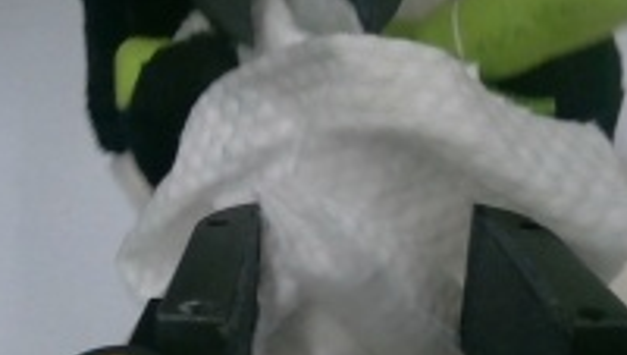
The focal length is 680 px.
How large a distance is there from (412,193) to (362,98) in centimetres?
1.6

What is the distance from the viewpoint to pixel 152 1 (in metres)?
0.15

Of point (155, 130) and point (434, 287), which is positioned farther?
point (155, 130)

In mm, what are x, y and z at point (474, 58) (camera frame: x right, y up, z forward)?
(31, 23, 133)

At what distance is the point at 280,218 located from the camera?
102mm

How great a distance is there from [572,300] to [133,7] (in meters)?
0.12

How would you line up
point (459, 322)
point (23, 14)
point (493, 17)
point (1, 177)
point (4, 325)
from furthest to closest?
point (23, 14) > point (1, 177) > point (4, 325) > point (493, 17) > point (459, 322)

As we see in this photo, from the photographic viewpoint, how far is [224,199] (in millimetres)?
110

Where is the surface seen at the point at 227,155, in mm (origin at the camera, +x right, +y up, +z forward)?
(-13, 3, 106)

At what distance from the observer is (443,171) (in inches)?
3.89

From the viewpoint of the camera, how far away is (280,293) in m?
0.10

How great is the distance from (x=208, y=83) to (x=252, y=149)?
0.04 metres

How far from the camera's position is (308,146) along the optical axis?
0.10 m

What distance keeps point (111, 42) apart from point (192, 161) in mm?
69

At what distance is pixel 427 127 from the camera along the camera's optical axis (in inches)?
3.73

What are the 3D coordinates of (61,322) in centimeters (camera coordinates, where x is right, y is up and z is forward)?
(-8.7, -5.0, 23.0)

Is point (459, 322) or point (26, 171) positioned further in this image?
point (26, 171)

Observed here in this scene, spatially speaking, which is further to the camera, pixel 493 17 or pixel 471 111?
pixel 493 17

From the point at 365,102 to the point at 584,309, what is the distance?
41mm

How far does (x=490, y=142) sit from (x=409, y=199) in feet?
0.05

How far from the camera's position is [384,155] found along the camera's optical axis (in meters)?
0.10

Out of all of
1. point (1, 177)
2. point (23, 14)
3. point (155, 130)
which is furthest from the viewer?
point (23, 14)

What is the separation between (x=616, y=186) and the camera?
0.10m
